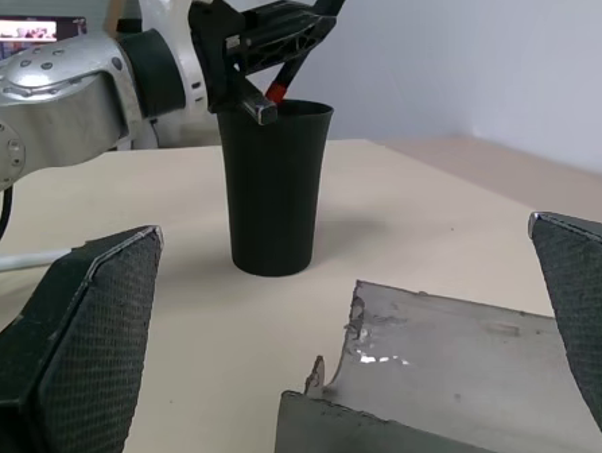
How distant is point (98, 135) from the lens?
0.277 metres

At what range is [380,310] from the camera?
278mm

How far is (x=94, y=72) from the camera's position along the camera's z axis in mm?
264

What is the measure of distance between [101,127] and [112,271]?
22.2 cm

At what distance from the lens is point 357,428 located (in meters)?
0.191

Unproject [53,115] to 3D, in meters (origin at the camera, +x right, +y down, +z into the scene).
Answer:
(-0.121, -0.055, 0.256)

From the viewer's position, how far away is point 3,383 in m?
0.057

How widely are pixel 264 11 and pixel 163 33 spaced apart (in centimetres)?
6.7

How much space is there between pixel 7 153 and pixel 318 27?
191 millimetres

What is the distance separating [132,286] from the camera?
0.084 m

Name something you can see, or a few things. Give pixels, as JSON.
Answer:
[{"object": "lit screen", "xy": [27, 30]}]

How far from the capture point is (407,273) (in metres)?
0.389

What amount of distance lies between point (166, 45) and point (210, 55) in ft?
0.079

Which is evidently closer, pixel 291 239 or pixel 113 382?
pixel 113 382

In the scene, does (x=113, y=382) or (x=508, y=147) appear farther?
(x=508, y=147)

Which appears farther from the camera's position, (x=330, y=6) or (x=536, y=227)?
(x=330, y=6)

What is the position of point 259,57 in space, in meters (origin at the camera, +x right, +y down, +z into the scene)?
(-0.025, -0.101, 0.312)

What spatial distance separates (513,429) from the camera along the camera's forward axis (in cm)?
23.4
